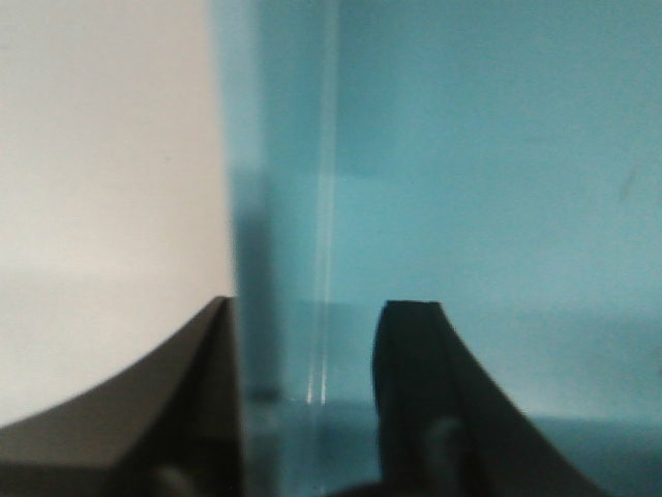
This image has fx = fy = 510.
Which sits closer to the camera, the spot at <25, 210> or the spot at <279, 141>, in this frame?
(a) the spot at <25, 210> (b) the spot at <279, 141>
(b) the spot at <279, 141>
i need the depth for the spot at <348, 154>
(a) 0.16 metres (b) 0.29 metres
(a) 0.16 metres
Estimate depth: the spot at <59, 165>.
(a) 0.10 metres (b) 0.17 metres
(b) 0.17 metres
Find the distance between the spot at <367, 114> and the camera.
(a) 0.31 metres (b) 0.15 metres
(b) 0.15 metres
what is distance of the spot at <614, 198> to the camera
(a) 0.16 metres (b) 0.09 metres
(a) 0.16 metres
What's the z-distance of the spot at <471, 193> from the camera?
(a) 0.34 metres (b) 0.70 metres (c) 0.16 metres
(c) 0.16 metres
